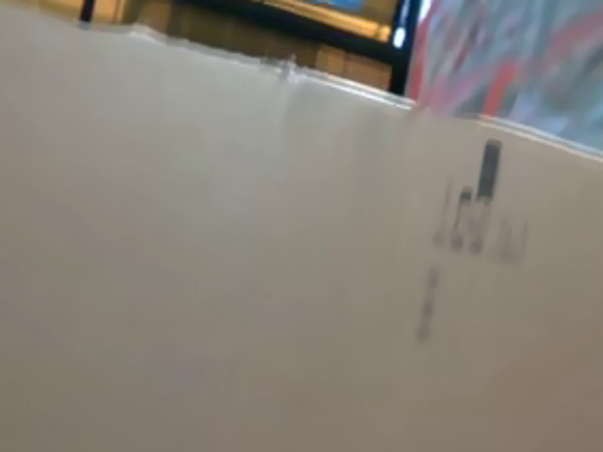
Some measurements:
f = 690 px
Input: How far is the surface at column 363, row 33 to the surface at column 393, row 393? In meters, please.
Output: 2.496 m
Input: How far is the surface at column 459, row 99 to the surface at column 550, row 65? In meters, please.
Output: 0.547 m
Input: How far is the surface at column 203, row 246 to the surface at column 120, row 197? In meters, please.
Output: 0.093 m
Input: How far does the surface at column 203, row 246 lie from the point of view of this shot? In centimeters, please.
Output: The depth is 68.2 cm.
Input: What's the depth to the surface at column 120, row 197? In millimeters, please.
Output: The surface at column 120, row 197 sits about 662 mm away.
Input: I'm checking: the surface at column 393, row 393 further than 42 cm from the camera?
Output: yes
